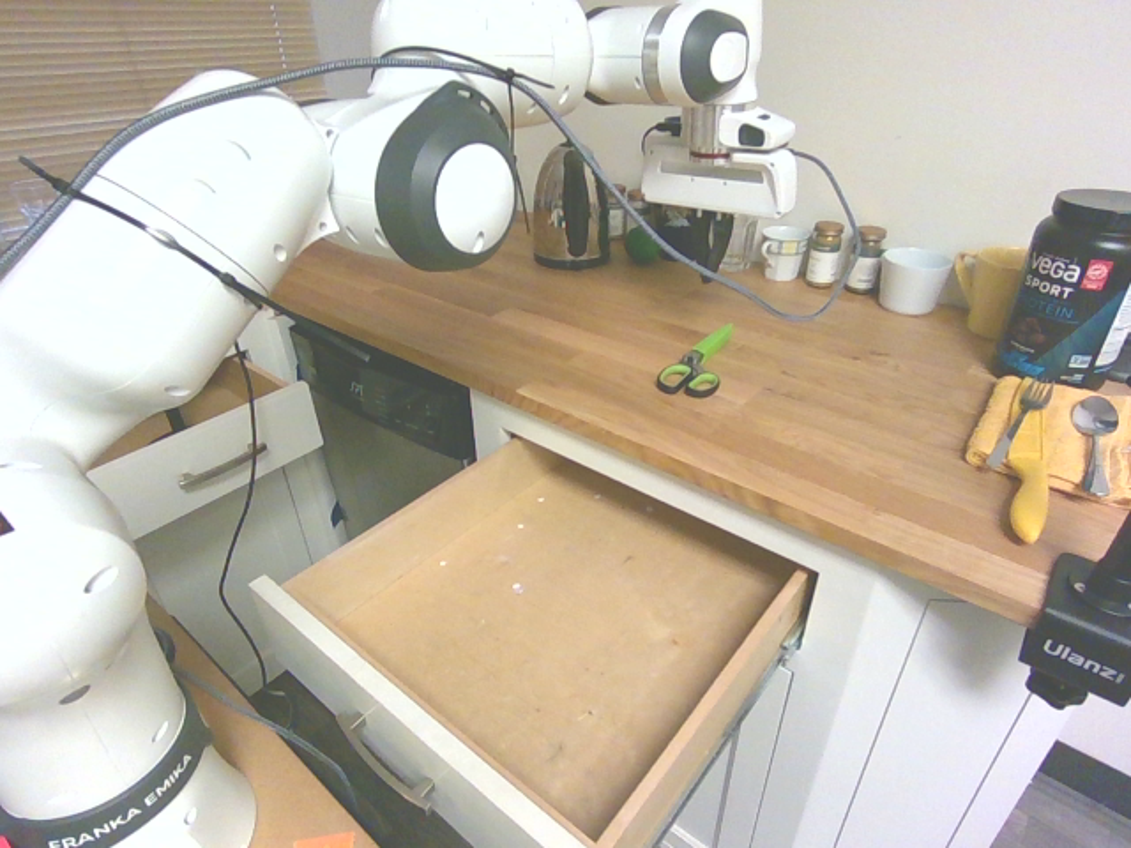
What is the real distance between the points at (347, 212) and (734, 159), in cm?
51.8
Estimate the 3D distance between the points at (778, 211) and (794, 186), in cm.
3.2
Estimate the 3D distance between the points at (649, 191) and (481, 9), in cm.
45.7
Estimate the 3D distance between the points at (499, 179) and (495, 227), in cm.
3.0
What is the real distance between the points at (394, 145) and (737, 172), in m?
0.516
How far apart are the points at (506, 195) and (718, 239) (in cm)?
48.6
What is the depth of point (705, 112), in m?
0.774
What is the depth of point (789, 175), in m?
0.778
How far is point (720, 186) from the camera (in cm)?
83.0
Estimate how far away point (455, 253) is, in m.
0.445
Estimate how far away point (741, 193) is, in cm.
81.7
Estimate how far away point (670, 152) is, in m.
0.852
